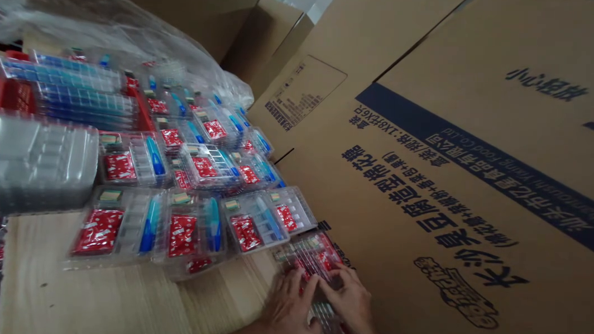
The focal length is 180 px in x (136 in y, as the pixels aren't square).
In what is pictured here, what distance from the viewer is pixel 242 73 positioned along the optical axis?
0.918m

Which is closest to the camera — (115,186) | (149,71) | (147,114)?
(115,186)

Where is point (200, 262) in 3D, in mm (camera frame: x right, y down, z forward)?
(-160, 214, 258)

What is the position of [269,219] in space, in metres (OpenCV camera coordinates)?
(-0.058, 0.148, 0.363)

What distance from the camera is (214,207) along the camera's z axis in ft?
1.014

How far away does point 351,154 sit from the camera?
0.495m

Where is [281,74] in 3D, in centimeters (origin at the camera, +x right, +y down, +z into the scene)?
(-6.5, -45.5, 69.9)

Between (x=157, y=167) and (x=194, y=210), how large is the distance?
135 mm

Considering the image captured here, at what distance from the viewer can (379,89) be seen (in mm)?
468

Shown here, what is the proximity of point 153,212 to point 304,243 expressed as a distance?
345 mm

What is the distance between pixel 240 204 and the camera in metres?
0.368

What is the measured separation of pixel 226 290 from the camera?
0.291m

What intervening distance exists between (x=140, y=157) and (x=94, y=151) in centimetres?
9.1

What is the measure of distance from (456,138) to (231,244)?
1.635 feet

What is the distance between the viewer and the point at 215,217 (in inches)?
11.61

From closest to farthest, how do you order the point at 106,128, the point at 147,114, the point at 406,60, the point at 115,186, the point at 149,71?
the point at 115,186 < the point at 106,128 < the point at 147,114 < the point at 149,71 < the point at 406,60

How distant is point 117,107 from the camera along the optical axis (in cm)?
30.7

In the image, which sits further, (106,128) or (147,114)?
(147,114)

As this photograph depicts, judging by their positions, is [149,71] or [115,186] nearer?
[115,186]

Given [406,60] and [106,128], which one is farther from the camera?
[406,60]

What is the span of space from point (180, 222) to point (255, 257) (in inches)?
9.33

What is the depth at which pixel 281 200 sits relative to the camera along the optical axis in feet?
1.466

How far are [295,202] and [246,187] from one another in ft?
0.455
